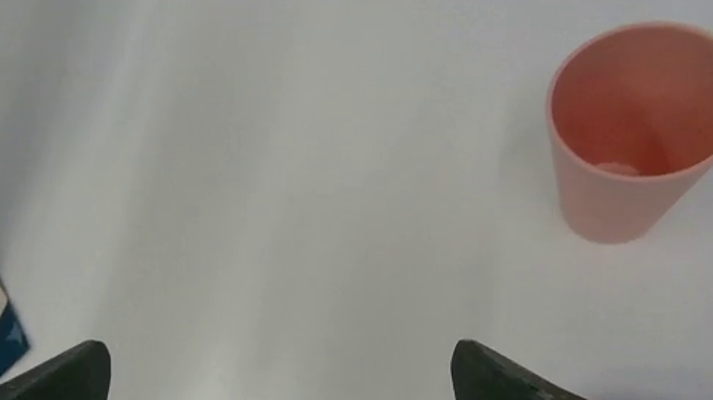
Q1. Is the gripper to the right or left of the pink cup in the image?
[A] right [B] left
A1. [B] left

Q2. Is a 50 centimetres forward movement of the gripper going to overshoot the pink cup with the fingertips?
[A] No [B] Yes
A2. [B] Yes

